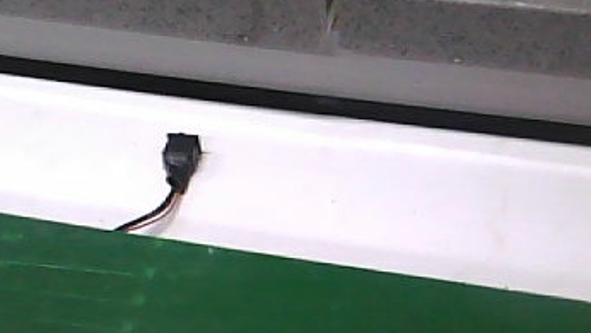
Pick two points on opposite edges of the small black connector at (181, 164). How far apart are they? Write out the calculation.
Physical span ≈ 3.7 cm
Edges: (181, 134), (181, 193)
Span in pixels = 193 − 134 = 59 px
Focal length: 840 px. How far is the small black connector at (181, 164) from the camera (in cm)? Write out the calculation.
Depth = focal length × physical span / span in pixels = 840 × 3.7 / 59 = 52.7 cm
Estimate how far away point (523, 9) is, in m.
0.436
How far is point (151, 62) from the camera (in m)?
0.556
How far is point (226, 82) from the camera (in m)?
0.555
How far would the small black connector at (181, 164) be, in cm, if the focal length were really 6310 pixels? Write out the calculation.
Depth = focal length × physical span / span in pixels = 6310 × 3.7 / 59 = 395.7 cm
